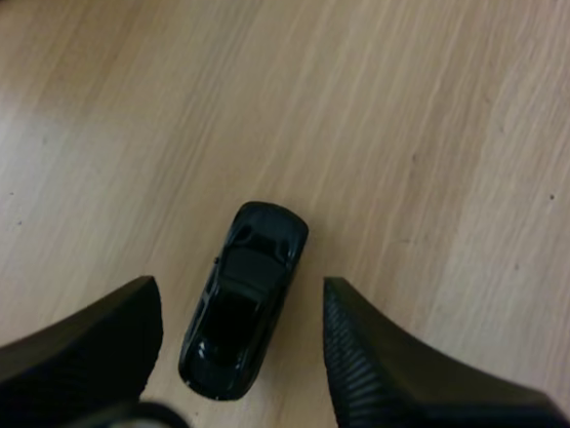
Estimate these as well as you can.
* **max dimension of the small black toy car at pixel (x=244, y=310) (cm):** 7
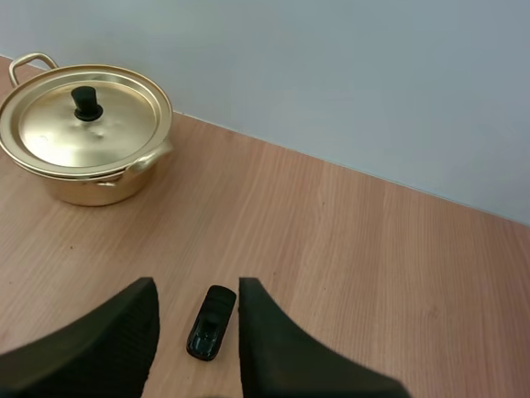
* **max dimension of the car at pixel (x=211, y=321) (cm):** 7
